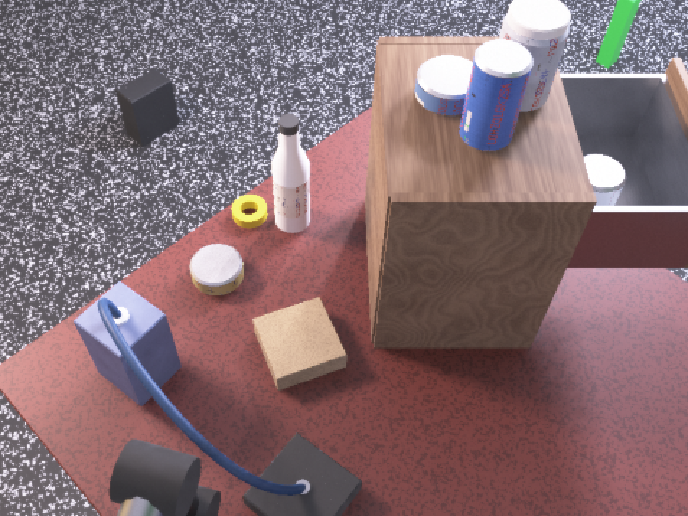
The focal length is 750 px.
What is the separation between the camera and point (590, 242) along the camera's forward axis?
988 millimetres

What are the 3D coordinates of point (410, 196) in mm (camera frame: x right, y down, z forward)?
(78, -72, 883)

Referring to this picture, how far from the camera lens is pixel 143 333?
984mm

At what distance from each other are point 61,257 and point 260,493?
1.584m

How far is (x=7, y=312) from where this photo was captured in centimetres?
219.4

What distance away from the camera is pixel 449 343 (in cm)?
114.5

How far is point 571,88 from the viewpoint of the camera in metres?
1.105

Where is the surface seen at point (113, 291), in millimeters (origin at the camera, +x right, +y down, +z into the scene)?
(-319, 47, 1022)

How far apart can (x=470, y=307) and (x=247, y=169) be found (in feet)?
5.347

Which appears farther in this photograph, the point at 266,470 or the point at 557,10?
the point at 266,470

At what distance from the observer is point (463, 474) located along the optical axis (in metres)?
1.036

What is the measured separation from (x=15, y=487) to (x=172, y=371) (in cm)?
106.1

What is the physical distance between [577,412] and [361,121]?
677 millimetres

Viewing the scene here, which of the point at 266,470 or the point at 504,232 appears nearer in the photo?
the point at 504,232

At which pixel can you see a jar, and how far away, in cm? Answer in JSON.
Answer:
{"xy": [540, 39], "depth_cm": 88.3}

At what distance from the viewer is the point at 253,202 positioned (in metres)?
1.301

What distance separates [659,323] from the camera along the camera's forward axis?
47.02 inches

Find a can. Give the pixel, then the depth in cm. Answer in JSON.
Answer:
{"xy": [217, 270], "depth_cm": 118.9}
